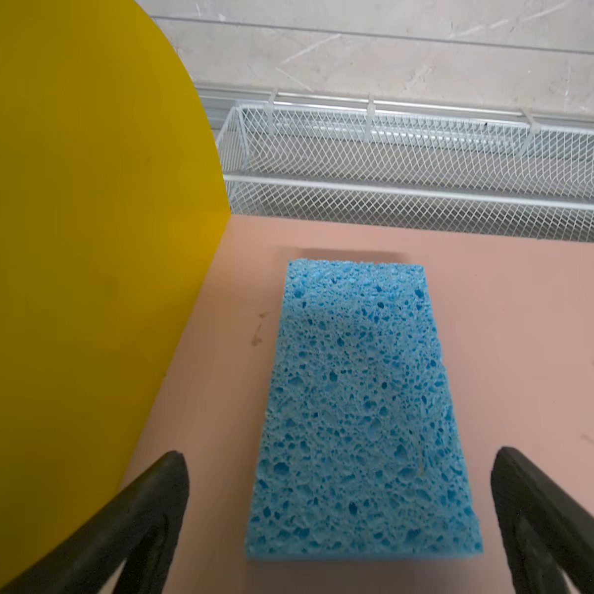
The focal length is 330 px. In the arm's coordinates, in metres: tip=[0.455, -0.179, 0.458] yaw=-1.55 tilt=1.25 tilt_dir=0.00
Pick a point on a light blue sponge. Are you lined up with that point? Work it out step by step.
Light blue sponge: pixel (360, 489)
Where the gripper would land if it went straight down: (335, 498)
Gap right in the picture ≈ 0.009 m
Gap up in the picture ≈ 0.003 m
Picture right, in the arm's axes = (cos(yaw), sin(yaw)) = (cos(-1.55), sin(-1.55)) = (0.021, -1.000)
Picture up, in the arm's axes = (-sin(yaw), cos(yaw)) = (1.000, 0.021)
Move = gap right × picture right + gap up × picture up = 0.009 × (0.021, -1.000) + 0.003 × (1.000, 0.021) = (0.003, -0.009) m
Goal = tip + move = (0.455, -0.179) + (0.003, -0.009) = (0.458, -0.188) m
Distance to move = √(0.003² + (-0.009)²) = 0.009 m
Lined up (within 0.02 m)? 0.009 < 0.02, so yes
